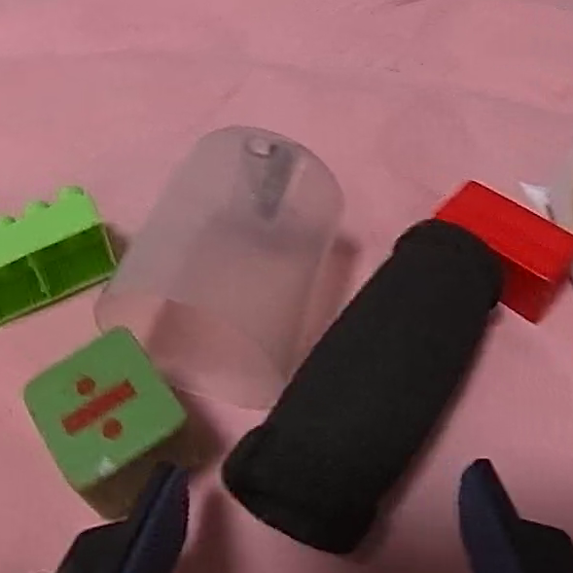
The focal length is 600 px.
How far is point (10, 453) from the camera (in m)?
0.131
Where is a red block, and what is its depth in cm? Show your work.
Pixel: (506, 247)
Opposite edges: (438, 208), (563, 285)
Apparent size = sqrt((563 - 438)^2 + (285 - 208)^2) = 147 px
True size: about 4.1 cm
Distance = focal length * true size / apparent size = 600 * 4.1 / 147 = 16.7 cm
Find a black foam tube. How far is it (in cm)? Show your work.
Pixel: (371, 374)
Opposite edges: (319, 341), (438, 433)
Apparent size = sqrt((438 - 319)^2 + (433 - 341)^2) = 150 px
True size: about 3.5 cm
Distance = focal length * true size / apparent size = 600 * 3.5 / 150 = 14.0 cm
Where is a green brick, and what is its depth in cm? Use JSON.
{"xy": [30, 266], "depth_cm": 14.2}
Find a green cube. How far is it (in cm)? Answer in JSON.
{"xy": [103, 410], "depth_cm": 11.9}
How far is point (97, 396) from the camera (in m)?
0.121
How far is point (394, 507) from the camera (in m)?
0.133
